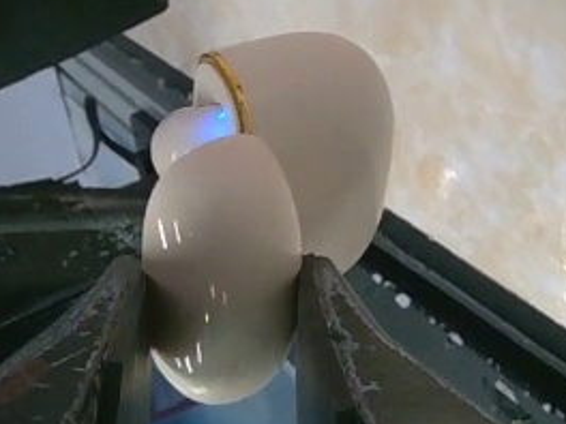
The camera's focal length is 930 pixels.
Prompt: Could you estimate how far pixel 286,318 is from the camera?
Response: 0.134 metres.

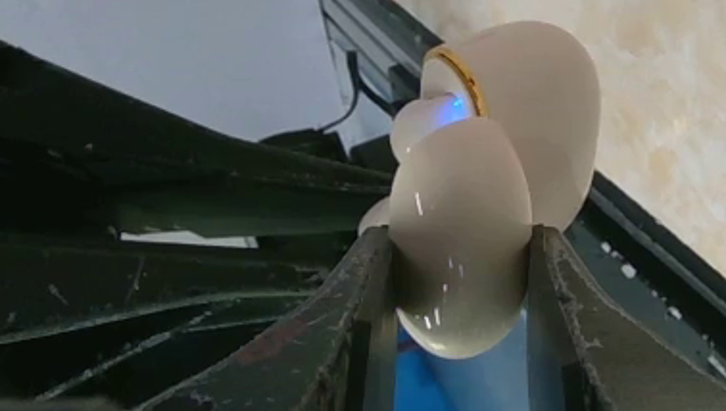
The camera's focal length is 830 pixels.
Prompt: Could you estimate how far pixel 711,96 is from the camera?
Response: 0.265 metres.

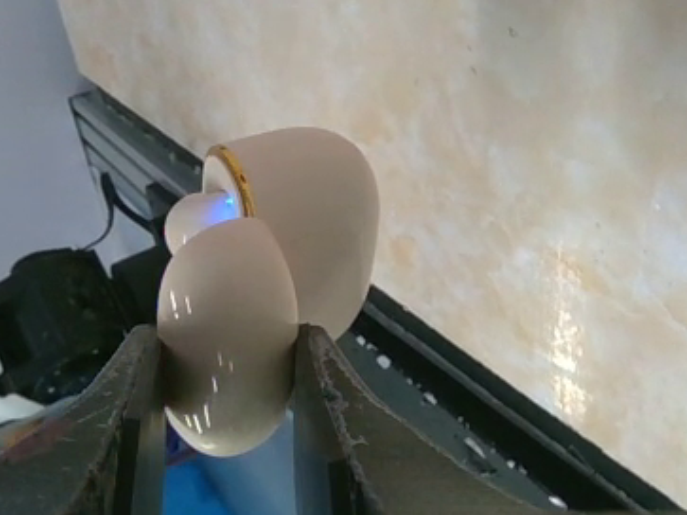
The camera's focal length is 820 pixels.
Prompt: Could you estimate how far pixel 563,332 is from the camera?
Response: 0.268 metres.

